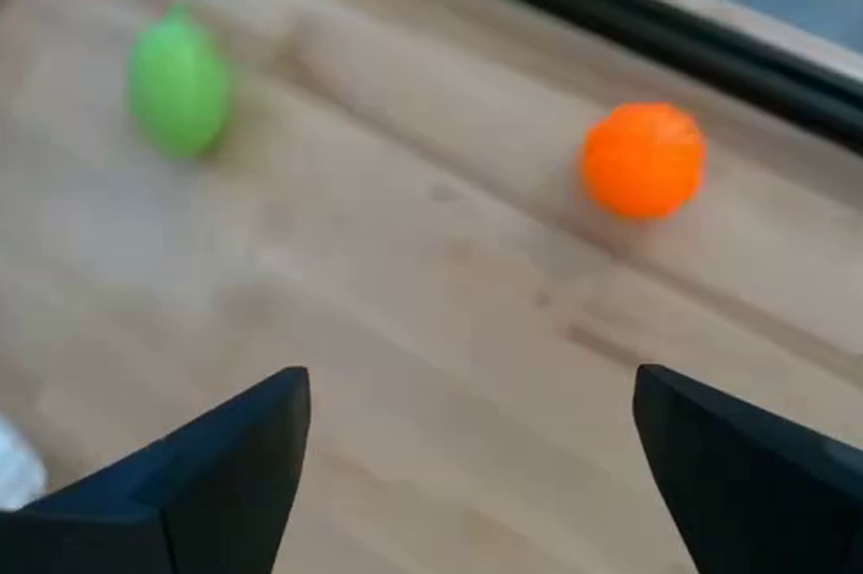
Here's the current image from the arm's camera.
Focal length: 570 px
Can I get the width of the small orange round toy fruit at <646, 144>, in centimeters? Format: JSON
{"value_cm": 5.0}
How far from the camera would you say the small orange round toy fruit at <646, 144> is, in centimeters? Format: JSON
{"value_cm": 24.0}
